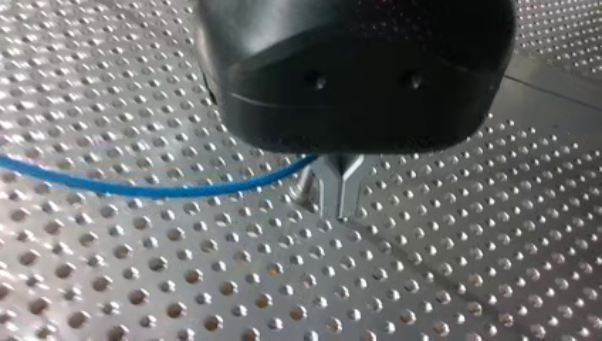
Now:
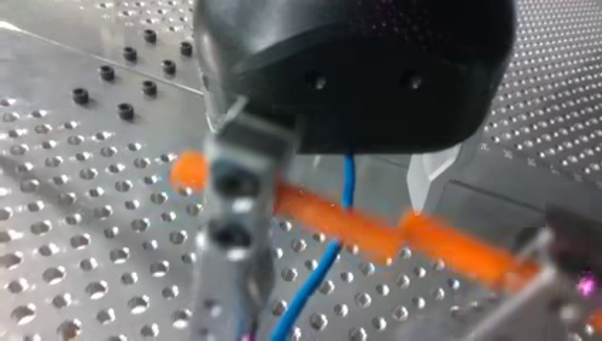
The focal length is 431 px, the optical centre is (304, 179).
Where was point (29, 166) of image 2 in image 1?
[167, 31]
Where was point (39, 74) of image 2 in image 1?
out of view
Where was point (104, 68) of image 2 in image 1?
out of view
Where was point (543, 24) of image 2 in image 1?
out of view
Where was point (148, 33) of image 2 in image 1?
out of view
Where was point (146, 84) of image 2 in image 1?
out of view
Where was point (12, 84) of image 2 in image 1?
out of view
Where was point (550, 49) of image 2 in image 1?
out of view
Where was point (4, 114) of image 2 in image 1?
out of view
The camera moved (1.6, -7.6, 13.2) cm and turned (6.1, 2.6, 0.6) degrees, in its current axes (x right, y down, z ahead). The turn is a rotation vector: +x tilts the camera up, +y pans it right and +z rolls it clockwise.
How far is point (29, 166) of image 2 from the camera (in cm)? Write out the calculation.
In image 1: (167, 31)
Lens distortion: small
With the camera's turn undone = (167, 31) rotated by (-6.1, -2.6, -0.6) degrees = (148, 80)
Parallax in x = 148 - 29 = 119 px
Pixels from centre = 148 - 304 = -156 px
Depth = (focal length * move right - pixels from centre * move ahead) / parallax = (431 * 1.6 - (-156) * 13.2) / 119 = (689.6 - (-2059.2)) / 119 = 2748.8 / 119 = 23.1 cm
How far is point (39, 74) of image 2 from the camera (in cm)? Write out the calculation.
In image 1: out of view, so can't triangulate
Estimated depth ~ 28.1 cm
